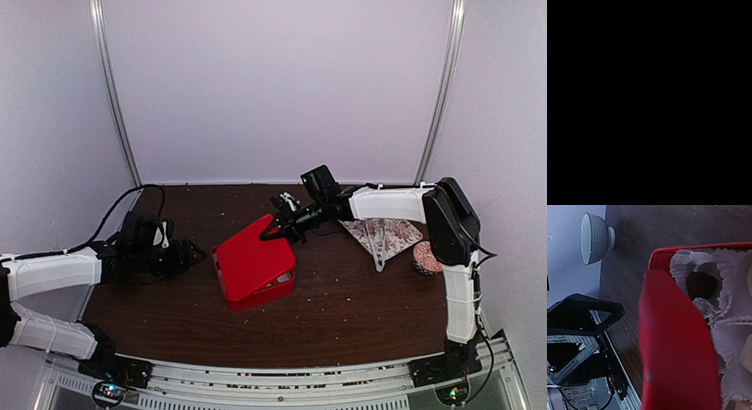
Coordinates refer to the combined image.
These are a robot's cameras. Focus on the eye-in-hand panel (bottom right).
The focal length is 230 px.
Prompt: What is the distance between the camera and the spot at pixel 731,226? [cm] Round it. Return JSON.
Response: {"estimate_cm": 19}

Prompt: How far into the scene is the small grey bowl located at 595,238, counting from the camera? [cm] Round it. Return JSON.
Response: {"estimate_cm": 42}

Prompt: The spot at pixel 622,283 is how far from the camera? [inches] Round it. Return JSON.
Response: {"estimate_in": 18}

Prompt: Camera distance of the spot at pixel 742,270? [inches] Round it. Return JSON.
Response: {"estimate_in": 7}

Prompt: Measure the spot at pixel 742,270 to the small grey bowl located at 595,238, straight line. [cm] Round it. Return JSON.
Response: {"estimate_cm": 31}

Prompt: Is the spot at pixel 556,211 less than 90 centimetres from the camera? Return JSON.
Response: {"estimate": true}

